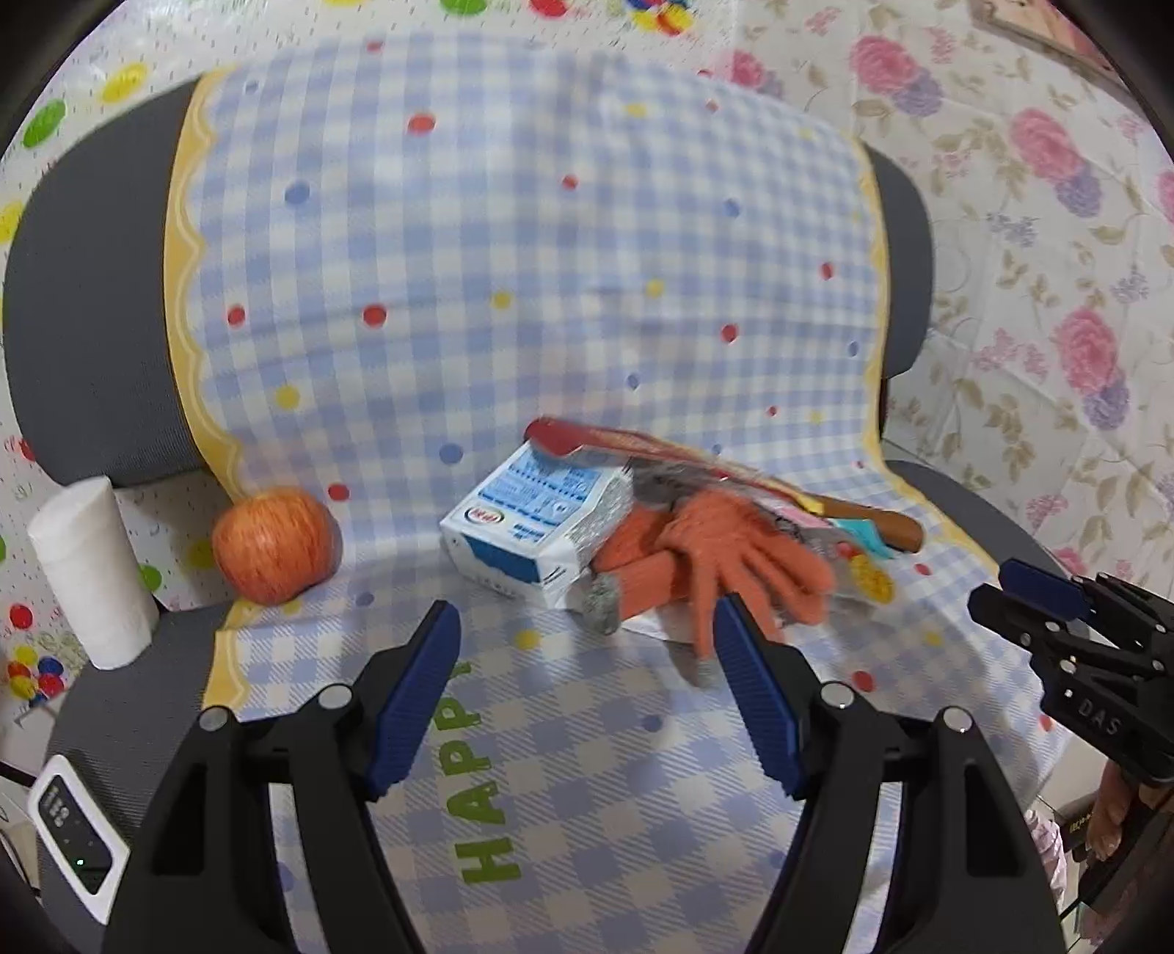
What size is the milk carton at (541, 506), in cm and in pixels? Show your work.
Physical size ≈ 9.5 cm
Edges: (484, 584), (581, 454)
Size in the image = √((581 − 484)² + (584 − 454)²) = 162 px
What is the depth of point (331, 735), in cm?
6.1
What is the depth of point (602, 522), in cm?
23.7
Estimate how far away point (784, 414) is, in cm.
37.4
